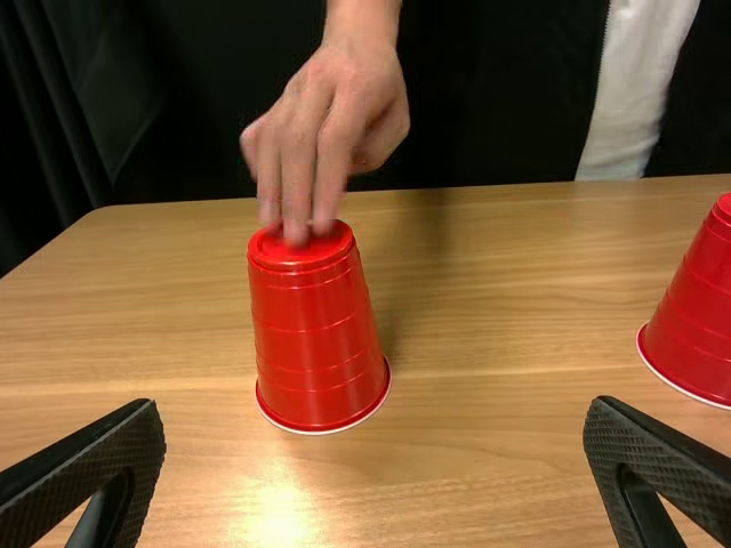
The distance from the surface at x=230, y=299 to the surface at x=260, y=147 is 0.212 metres.
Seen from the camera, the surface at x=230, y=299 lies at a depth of 0.415 metres.
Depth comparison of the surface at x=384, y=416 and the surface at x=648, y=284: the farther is the surface at x=648, y=284.
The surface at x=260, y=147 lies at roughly 0.237 metres from the camera.
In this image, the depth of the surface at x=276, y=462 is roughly 0.263 metres.
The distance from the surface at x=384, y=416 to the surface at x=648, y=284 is 0.275 metres.
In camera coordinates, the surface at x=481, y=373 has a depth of 0.316 metres.
